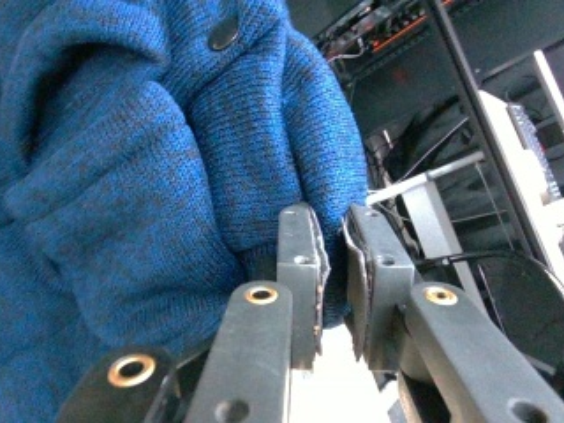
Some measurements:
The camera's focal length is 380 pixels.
**Question:** Between the spot at column 110, row 231 and the spot at column 383, row 348, which is nearer the lens?
**Answer:** the spot at column 383, row 348

**Question:** Between the spot at column 383, row 101 and the spot at column 323, row 217, which is nearer the lens?
**Answer:** the spot at column 323, row 217

**Question:** Between the spot at column 270, row 168 and the spot at column 355, row 90, which is nearer the lens?
**Answer:** the spot at column 270, row 168

**Question:** Could you estimate how far the spot at column 163, row 173 is from the camera?
**Answer:** 9.6cm

**Question:** Can you estimate how far the spot at column 323, row 217 is from the spot at column 270, row 168?
**Answer:** 2.0cm

**Question:** Please estimate how far the spot at column 383, row 101 lies from the spot at column 383, row 348.
**Answer:** 189.9cm

